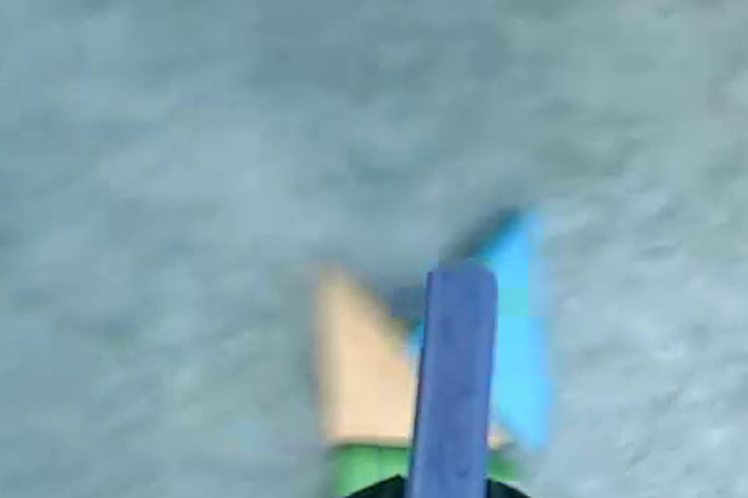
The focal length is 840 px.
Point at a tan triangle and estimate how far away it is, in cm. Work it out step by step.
Position in the image: (362, 360)
Edge pixels: (365, 290), (365, 442)
Apparent size = 442 - 290 = 152 px
True size: about 3.0 cm
Depth = focal length * true size / apparent size = 840 * 3.0 / 152 = 16.6 cm
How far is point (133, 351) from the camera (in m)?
0.168
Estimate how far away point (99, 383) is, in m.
0.171
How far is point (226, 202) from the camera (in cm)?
15.5
